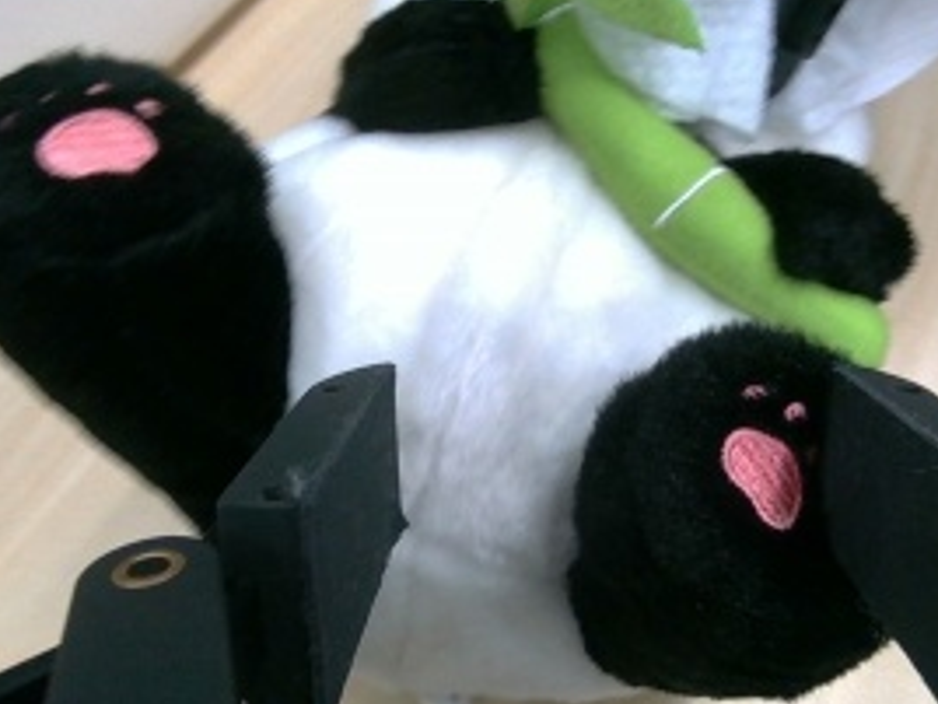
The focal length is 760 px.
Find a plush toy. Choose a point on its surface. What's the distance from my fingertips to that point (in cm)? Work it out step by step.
Where the fingertips would meet: at (607, 418), depth ≈ 11.4 cm
Plush toy: at (183, 271), depth ≈ 10.5 cm
Ahead = object depth − fingertip depth = 10.5 − 11.4 = -0.9 cm
Right of the fingertips ≈ -6.0 cm
Down from the fingertips ≈ -2.1 cm
Straight-line distance = √(ahead² + right² + down²) = √((-0.9)² + (-6.0)² + (-2.1)²) = 6.4 cm
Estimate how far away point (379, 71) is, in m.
0.143
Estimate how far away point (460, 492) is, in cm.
10.7
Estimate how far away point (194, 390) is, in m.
0.114
